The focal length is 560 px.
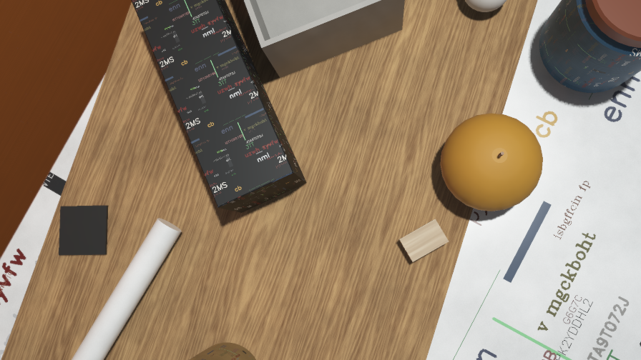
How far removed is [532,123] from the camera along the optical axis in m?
0.51

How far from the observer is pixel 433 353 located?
0.50 m

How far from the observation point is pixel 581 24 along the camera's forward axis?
41.4 cm

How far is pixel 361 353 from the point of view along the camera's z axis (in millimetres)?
504

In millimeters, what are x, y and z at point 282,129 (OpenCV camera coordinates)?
(-36, -48, 534)

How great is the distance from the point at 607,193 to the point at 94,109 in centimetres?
48.8

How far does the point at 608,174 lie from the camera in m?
0.50

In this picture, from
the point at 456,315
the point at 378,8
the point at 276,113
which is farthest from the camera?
the point at 276,113

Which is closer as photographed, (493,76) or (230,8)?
(493,76)

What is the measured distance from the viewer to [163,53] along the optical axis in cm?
47.3

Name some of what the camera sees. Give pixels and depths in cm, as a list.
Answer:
- tile [83, 230]: 54.3 cm
- block [423, 240]: 49.2 cm

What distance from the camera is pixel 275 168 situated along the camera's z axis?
0.45 m

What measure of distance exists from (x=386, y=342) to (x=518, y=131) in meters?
0.22

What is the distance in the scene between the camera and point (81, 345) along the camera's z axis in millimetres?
511

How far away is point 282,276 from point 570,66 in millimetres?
309

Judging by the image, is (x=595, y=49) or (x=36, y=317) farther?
(x=36, y=317)

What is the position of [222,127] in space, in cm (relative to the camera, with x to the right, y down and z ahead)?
(-8.0, -4.3, 46.0)

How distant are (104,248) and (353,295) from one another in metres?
0.24
